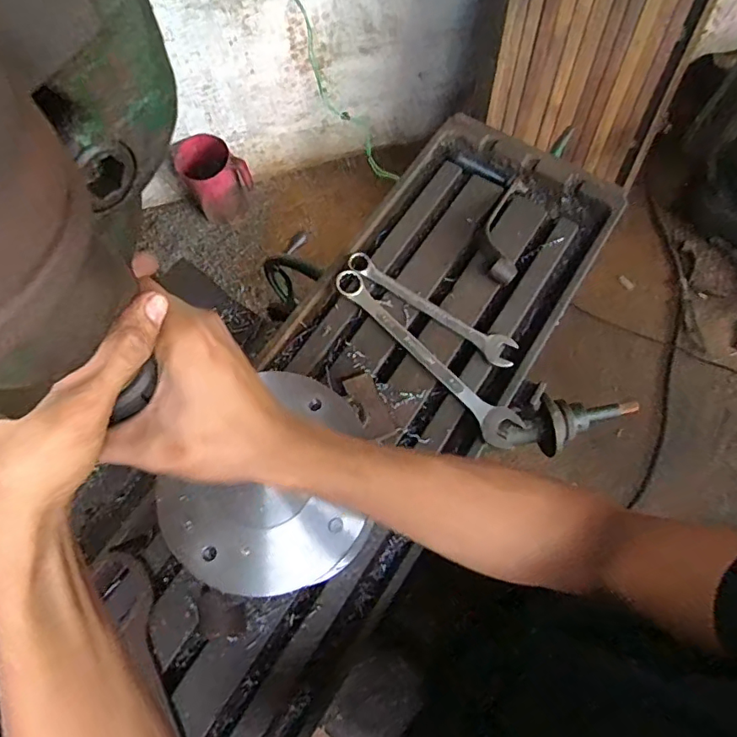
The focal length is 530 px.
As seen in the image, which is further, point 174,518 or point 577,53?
point 577,53

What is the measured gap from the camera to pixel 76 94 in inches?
3.38

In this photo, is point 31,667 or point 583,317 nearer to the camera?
point 31,667

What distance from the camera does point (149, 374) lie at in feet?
0.892

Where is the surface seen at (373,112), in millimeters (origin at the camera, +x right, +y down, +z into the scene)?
(17, -818, 1642)

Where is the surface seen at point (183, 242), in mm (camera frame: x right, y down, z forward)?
(-614, -422, 1733)

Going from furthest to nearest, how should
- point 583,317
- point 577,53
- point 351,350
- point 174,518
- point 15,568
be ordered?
point 583,317
point 577,53
point 351,350
point 174,518
point 15,568

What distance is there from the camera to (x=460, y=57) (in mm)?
1562

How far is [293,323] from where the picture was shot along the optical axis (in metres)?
0.627

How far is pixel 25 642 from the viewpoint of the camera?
23.5 centimetres

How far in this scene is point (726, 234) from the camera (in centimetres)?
172.9

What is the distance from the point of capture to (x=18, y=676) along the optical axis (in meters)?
0.237

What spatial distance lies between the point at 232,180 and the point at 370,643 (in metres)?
1.396

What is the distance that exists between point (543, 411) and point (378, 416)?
0.738ft

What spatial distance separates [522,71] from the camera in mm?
1237

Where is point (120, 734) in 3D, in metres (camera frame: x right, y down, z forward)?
(-0.119, 0.174, 0.267)

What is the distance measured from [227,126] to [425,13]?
644 millimetres

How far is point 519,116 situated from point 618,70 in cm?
24.7

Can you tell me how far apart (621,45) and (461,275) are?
98.4cm

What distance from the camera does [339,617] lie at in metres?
0.536

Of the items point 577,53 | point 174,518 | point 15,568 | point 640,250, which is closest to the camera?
point 15,568

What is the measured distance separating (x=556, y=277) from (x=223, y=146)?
1243 millimetres

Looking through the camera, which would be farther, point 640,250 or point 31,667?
point 640,250
